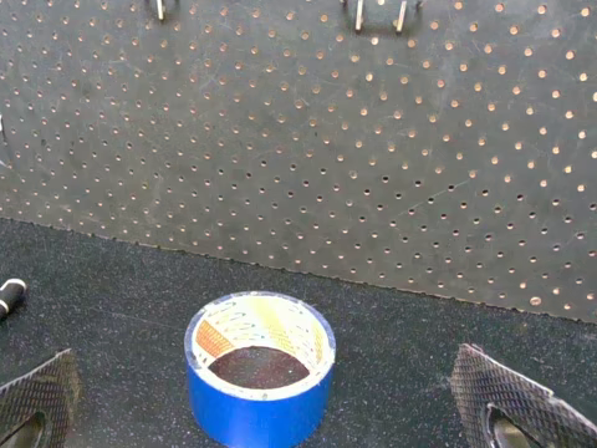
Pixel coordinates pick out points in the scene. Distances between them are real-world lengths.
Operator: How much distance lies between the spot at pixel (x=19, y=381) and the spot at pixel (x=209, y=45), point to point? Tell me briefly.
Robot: 30.4 cm
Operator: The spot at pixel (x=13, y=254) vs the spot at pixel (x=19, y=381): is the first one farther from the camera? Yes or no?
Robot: Yes.
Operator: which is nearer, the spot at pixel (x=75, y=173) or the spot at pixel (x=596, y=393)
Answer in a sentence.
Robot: That's the spot at pixel (x=596, y=393).
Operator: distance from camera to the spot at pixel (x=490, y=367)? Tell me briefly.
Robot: Somewhere near 8.9 cm.
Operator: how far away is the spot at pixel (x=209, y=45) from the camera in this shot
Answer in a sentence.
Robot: I'd say 32.2 cm.
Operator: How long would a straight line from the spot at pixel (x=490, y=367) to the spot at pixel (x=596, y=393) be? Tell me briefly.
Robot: Just about 28.3 cm.
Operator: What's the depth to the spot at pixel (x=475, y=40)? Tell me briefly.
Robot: Close to 29.1 cm.
